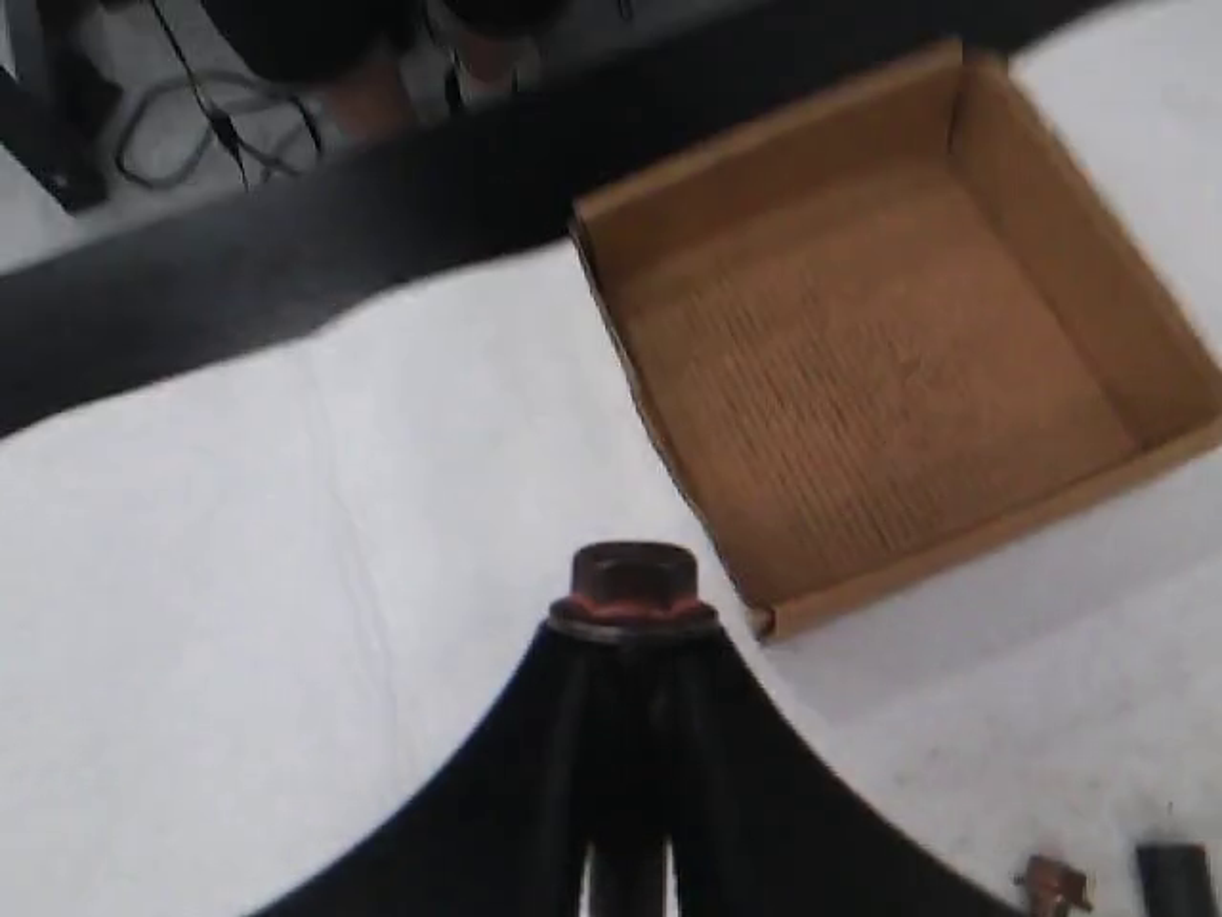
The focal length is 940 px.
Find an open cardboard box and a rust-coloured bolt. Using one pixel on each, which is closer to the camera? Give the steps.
Open cardboard box: pixel (898, 363), depth ≈ 39.9 cm
Rust-coloured bolt: pixel (632, 577), depth ≈ 10.5 cm
Depths: 10.5 < 39.9
Closer: rust-coloured bolt
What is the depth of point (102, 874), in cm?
30.3
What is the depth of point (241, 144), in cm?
136.7
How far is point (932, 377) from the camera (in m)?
0.40
